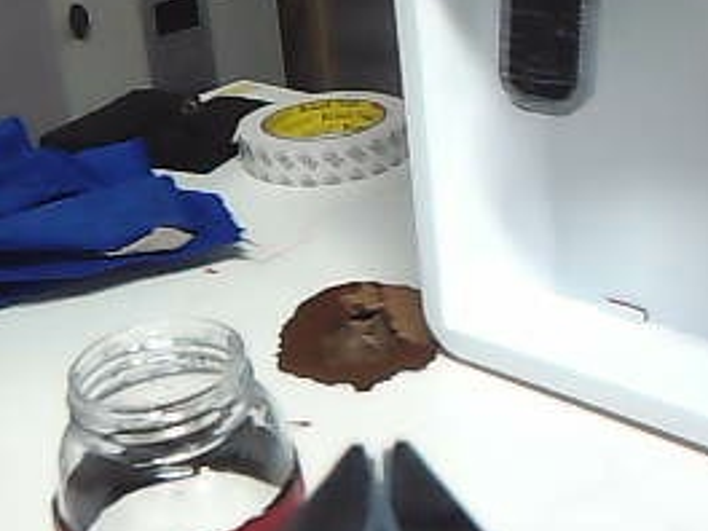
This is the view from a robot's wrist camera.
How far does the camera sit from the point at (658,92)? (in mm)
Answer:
about 441 millimetres
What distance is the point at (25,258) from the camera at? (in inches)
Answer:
about 24.5 inches
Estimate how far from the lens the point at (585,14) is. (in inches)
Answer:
about 16.1 inches
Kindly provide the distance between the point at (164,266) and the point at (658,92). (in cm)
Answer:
about 29.5 centimetres
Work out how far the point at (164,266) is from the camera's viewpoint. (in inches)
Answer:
about 25.2 inches
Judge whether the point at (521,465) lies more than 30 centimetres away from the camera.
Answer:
yes
